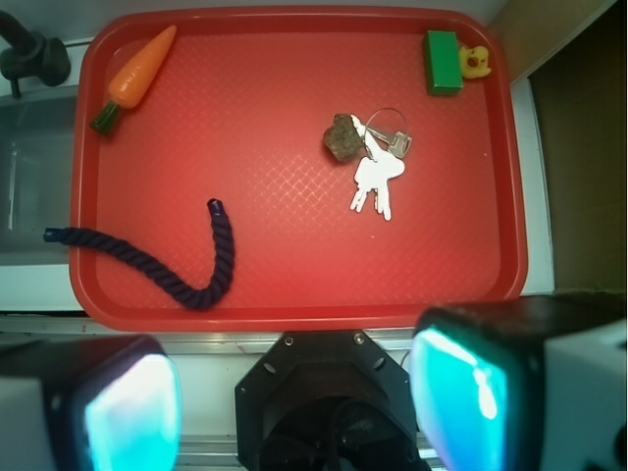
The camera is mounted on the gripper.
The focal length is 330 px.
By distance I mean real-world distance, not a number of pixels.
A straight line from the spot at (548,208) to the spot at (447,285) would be 13.1 centimetres long.
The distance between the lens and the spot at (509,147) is 29.4 centimetres.
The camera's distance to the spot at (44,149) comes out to 29.6 centimetres.
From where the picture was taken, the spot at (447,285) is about 29.6 centimetres away.
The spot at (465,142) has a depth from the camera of 30.7 centimetres.
